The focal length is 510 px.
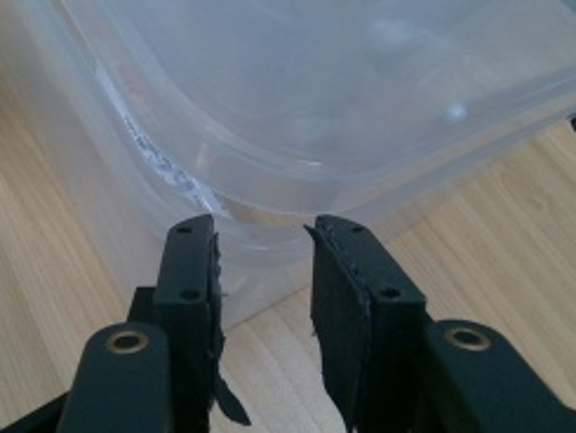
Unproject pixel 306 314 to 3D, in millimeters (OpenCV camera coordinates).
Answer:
(7, 42, 222)

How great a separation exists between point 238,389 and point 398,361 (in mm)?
132

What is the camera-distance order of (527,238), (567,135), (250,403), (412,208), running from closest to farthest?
(250,403) < (412,208) < (527,238) < (567,135)

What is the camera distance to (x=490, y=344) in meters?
0.07

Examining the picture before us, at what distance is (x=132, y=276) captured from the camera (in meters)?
0.20

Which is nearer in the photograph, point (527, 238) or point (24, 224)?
point (24, 224)

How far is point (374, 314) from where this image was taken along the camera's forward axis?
76 mm

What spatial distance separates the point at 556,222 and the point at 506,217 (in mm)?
32

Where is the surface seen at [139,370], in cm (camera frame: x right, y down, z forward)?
(-1.9, 1.9, 6.2)

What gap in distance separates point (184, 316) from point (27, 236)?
0.496 feet

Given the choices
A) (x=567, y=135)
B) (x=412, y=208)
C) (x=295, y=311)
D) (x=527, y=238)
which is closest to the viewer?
(x=295, y=311)

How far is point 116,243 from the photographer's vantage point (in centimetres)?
20.7

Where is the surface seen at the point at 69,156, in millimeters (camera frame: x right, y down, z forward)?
(-98, -27, 219)

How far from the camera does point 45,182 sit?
20.9cm

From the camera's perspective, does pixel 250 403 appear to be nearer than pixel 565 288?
Yes

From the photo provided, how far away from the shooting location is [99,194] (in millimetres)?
215

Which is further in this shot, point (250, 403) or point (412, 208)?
point (412, 208)

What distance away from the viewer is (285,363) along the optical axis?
8.22 inches

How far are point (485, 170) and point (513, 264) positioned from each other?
0.186 feet

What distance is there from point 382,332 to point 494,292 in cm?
20.5

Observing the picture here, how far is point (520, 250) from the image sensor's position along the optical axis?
28.1 centimetres

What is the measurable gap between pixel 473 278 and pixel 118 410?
0.766 feet

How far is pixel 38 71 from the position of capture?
0.769 ft
